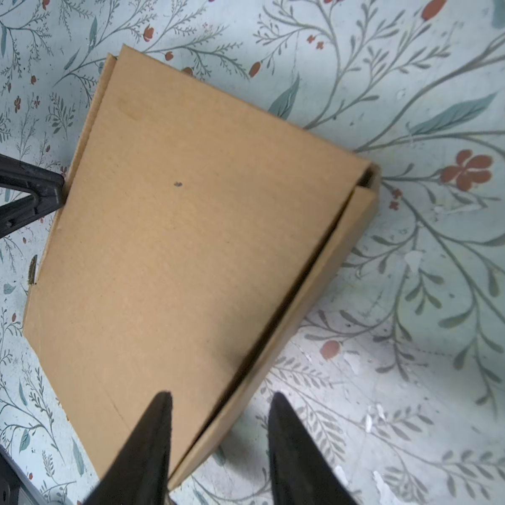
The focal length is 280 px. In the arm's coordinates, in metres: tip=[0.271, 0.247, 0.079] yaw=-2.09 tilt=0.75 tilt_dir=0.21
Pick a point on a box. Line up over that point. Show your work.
Box: at (216, 214)
Spot straight below the gripper: (245, 392)
Error right in the image ≈ -0.011 m
Error up in the image ≈ 0.065 m
Image right, in the arm's axes = (cos(yaw), sin(yaw)) = (cos(-2.09), sin(-2.09)) = (-0.496, -0.868)
Image up, in the arm's axes = (-sin(yaw), cos(yaw)) = (0.868, -0.496)
Move = error right × image right + error up × image up = -0.011 × (-0.496, -0.868) + 0.065 × (0.868, -0.496) = (0.062, -0.023) m
New position = tip + move = (0.271, 0.247) + (0.062, -0.023) = (0.333, 0.224) m
Distance to move = √(0.062² + (-0.023)²) = 0.066 m
Already lined up (within 0.02 m)? 0.066 ≥ 0.02, so no
